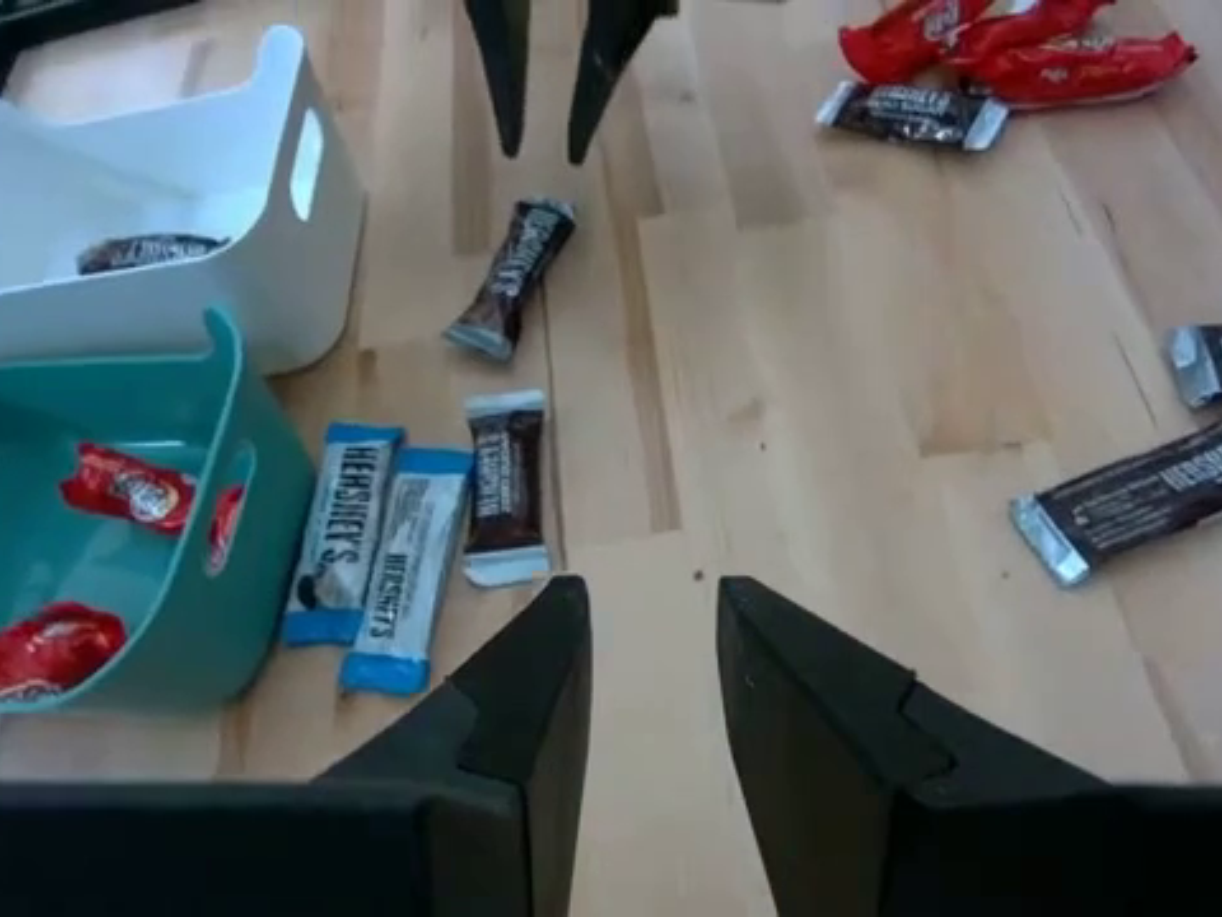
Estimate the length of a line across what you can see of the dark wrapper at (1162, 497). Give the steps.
Real size ≈ 2.7 cm
Edges: (1145, 454), (1176, 530)
Size in pixels = √((1176 - 1145)² + (530 - 454)²) = 82 px
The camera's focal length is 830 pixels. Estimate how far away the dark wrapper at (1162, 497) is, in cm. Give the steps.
Depth = focal length · real size / size in pixels = 830 · 2.7 / 82 = 27.3 cm
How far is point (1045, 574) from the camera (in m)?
0.26
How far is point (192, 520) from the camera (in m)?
0.24
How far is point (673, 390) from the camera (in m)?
0.33
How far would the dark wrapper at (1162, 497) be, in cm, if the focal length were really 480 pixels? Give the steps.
Depth = focal length · real size / size in pixels = 480 · 2.7 / 82 = 15.8 cm
